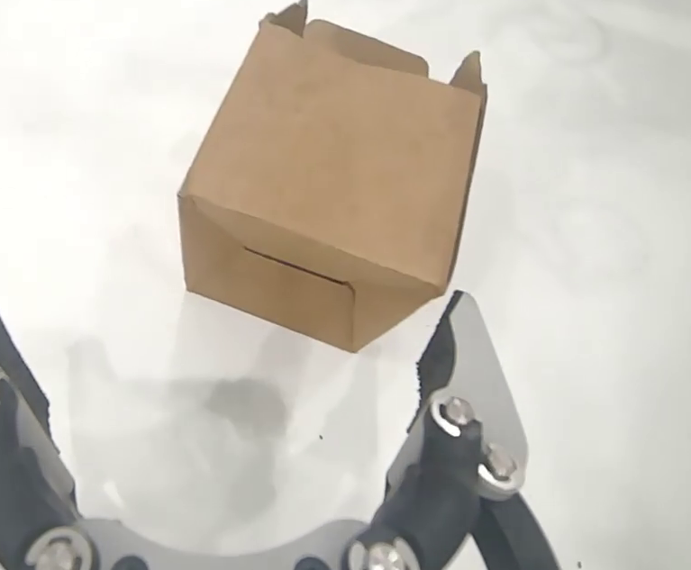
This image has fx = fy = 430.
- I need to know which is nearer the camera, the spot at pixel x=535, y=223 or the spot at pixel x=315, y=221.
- The spot at pixel x=315, y=221.
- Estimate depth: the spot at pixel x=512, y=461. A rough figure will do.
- 4 inches.
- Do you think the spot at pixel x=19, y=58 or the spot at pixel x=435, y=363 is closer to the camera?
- The spot at pixel x=435, y=363.
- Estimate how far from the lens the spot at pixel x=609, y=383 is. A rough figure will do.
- 9 inches.
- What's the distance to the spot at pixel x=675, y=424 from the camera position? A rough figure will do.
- 9 inches.
